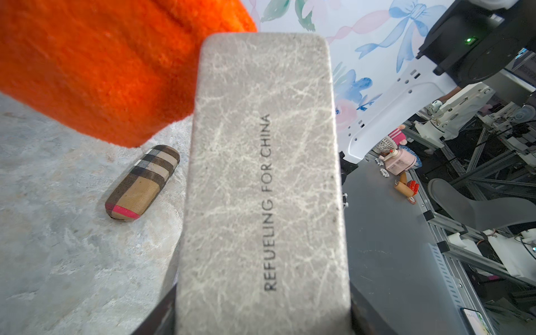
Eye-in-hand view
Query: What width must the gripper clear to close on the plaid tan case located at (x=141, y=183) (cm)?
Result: Approx. 6.3 cm
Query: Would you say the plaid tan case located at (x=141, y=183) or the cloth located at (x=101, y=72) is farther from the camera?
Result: The plaid tan case
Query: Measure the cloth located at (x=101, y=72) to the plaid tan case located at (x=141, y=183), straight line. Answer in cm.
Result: Approx. 28.3 cm
